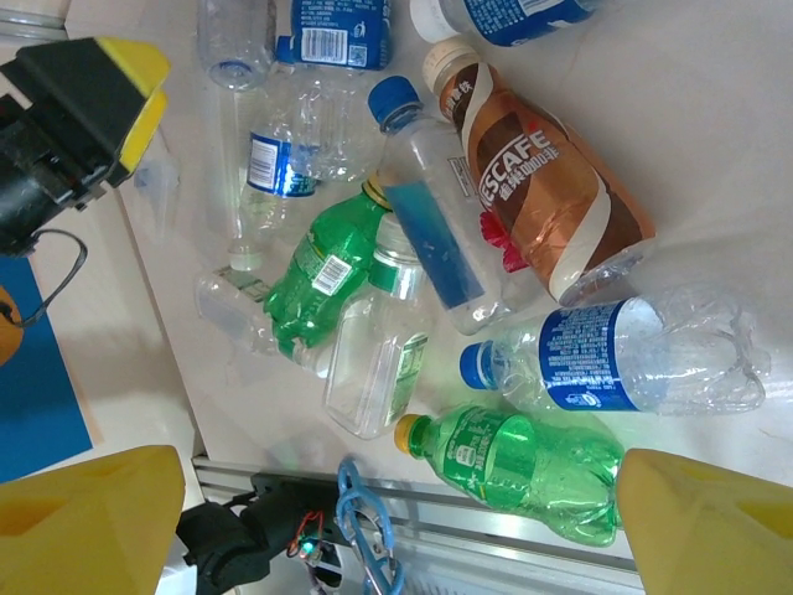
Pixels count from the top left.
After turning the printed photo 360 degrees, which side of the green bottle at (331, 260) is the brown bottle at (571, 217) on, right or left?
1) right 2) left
1) right
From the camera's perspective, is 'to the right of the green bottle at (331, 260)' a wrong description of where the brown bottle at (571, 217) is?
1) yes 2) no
2) no
